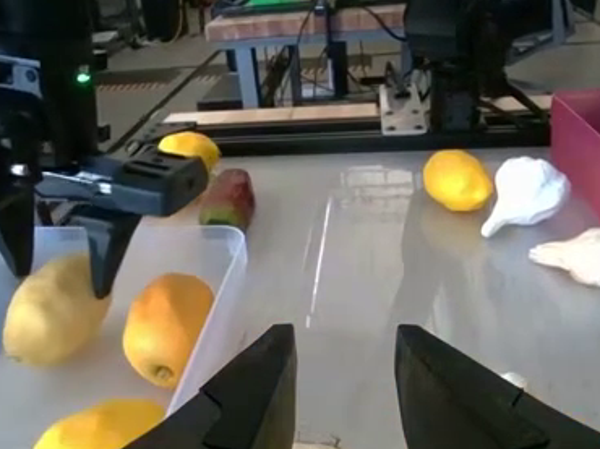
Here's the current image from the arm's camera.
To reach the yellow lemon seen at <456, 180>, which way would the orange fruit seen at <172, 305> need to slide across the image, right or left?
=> Right
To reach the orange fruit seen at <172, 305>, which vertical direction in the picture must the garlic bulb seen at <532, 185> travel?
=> Down
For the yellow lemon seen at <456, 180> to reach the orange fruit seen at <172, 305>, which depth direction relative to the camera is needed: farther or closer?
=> Closer
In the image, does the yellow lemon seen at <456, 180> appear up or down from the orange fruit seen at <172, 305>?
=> Up
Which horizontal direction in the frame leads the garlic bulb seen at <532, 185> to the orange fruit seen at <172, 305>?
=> Left
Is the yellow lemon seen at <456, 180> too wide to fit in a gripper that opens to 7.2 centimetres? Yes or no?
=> No
